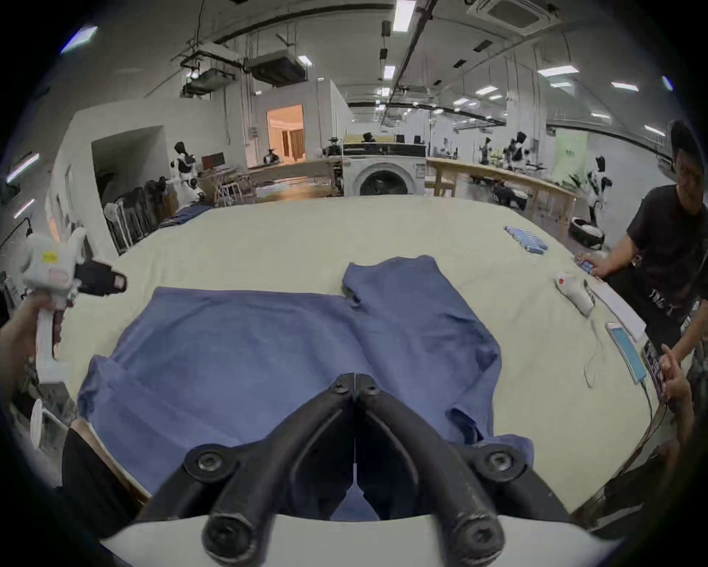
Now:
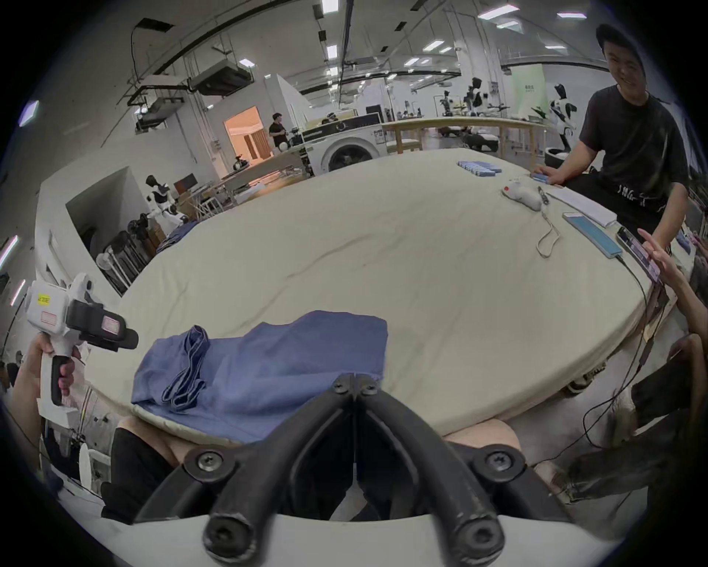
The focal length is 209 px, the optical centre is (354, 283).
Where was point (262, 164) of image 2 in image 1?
[293, 165]
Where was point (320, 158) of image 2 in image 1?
[354, 176]
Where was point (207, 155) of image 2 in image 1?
[242, 139]
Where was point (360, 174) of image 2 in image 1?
[398, 208]
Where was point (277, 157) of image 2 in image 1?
[311, 162]
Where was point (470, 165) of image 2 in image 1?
[519, 234]
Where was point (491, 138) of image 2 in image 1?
[521, 195]
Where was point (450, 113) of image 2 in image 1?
[486, 161]
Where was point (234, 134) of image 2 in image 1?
[273, 126]
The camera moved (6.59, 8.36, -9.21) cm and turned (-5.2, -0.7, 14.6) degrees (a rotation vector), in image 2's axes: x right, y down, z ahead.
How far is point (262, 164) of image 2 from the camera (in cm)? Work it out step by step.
Same point in image 1: (293, 165)
Lens distortion: too large to triangulate
Depth ≈ 136.6 cm
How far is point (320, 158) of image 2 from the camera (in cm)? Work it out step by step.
Same point in image 1: (354, 176)
Lens distortion: too large to triangulate
Depth ≈ 136.4 cm
